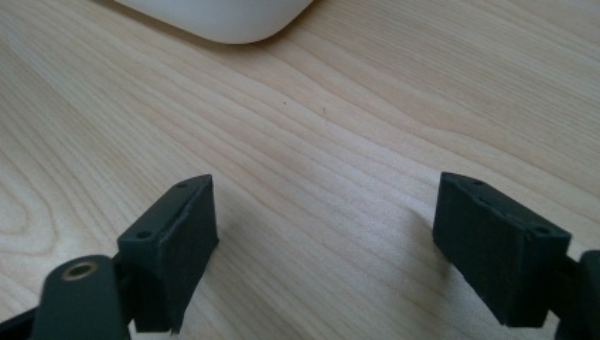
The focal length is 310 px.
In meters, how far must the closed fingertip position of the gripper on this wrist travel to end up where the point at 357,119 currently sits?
0.037

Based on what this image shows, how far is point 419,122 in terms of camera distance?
0.130m

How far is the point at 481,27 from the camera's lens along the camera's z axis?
160 mm

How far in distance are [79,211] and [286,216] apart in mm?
75

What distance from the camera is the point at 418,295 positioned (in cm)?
9.7

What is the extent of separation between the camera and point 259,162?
0.120 meters

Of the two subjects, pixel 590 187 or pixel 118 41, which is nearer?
pixel 590 187

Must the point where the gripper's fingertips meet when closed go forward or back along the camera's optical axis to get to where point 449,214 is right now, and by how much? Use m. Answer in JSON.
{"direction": "back", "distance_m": 0.030}

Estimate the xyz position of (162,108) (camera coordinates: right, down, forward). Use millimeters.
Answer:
(-60, -27, 134)

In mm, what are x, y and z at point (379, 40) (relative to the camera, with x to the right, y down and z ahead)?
(41, -65, 155)

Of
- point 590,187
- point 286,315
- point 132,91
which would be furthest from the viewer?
point 132,91

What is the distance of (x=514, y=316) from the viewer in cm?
6.4

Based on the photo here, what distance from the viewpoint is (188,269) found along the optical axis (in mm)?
70

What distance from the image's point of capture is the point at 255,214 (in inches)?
4.33

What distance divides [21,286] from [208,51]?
0.118 meters

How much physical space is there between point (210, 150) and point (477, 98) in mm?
119

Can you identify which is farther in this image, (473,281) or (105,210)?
(105,210)

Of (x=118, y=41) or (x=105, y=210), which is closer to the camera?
(x=105, y=210)

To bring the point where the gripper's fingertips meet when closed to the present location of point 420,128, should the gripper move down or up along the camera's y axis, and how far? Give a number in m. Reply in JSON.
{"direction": "up", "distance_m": 0.024}

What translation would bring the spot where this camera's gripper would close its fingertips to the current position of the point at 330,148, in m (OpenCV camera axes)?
(0.004, -0.015, 0.012)

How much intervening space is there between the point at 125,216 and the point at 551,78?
0.192 meters

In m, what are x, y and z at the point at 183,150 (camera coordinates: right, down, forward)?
(-0.047, -0.008, 0.123)

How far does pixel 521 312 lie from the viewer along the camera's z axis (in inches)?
2.49

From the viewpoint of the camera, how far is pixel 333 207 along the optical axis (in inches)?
4.38

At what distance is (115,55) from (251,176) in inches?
3.86

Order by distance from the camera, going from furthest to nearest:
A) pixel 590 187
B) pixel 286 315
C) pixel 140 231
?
pixel 590 187 → pixel 286 315 → pixel 140 231

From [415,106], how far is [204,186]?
0.321ft
